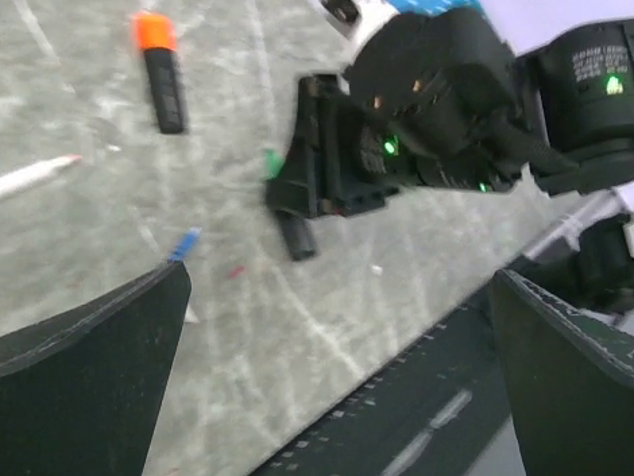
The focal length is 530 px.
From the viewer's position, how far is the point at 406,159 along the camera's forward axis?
12.80 inches

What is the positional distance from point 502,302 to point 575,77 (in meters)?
0.177

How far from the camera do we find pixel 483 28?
240mm

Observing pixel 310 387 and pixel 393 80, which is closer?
pixel 393 80

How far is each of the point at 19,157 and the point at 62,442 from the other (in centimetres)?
33.5

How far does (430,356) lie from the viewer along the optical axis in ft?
1.593

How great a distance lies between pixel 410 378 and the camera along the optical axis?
1.529 feet

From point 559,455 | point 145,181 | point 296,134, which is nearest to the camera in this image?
point 559,455

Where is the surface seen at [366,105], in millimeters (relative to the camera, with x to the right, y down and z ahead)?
(24, -64, 252)

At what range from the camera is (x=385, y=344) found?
0.468 meters

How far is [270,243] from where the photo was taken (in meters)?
0.446

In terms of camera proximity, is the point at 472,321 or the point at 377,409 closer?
the point at 377,409

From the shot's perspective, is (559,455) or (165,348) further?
(165,348)

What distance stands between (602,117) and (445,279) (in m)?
0.306

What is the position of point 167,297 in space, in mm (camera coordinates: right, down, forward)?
(-37, 15, 138)

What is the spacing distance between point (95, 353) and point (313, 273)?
0.357m

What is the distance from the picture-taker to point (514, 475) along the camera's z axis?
1.589 ft

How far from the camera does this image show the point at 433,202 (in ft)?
1.838

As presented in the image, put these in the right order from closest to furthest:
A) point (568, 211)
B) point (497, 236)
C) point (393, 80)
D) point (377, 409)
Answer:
point (393, 80) < point (377, 409) < point (497, 236) < point (568, 211)

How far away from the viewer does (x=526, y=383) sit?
0.371 ft

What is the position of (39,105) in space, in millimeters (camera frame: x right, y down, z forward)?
(-199, -96, 391)

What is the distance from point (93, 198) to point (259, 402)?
19.0cm

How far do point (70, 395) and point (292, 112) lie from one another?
436mm
